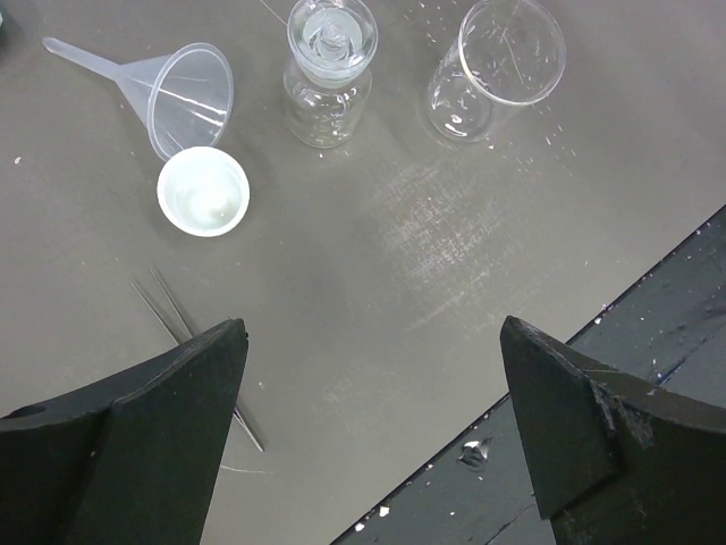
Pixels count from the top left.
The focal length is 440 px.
So how far away from us is the round dish seen at (203, 190) in this picture? Roughly is fine. Tell me briefly.
=> Maybe 233 mm.
Tell me the distance between the camera and the stoppered little flask seen at (329, 68). Roughly is fine. Tell me briefly.
=> 187 mm, roughly.
Please tell me whether the black base rail seen at (635, 341) or the small funnel seen at (182, 85) is farther from the camera. Answer in a sentence.
=> It would be the black base rail.
Tell me the width of the round dish seen at (203, 190) in the real world. Roughly is fine. Answer in a sentence.
=> I'd estimate 45 mm.
Find the distance between the black base rail seen at (635, 341) and the round dish seen at (203, 190). Roughly is fine. Answer in a sentence.
=> I'd say 292 mm.
